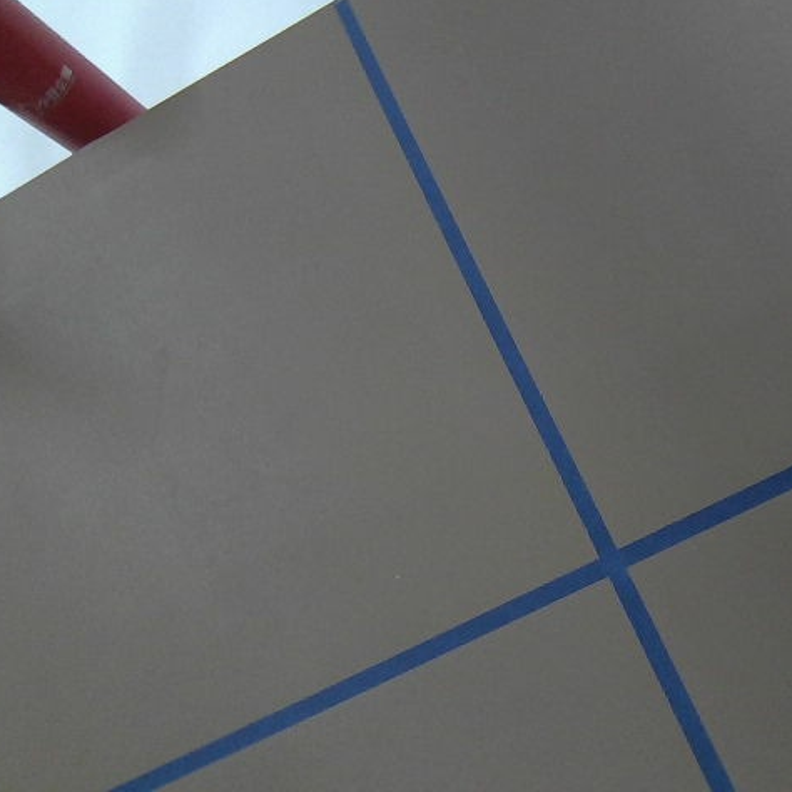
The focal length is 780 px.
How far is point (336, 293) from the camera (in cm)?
45.8
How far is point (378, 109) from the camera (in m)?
0.479
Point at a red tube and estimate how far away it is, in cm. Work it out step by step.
Location: (45, 91)
Edge pixels: (11, 111), (68, 43)
Apparent span = √((68 - 11)² + (111 - 43)²) = 89 px
True span ≈ 6.1 cm
Distance from the camera = focal length · true span / apparent span = 780 · 6.1 / 89 = 53.5 cm
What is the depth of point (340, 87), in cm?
48.9
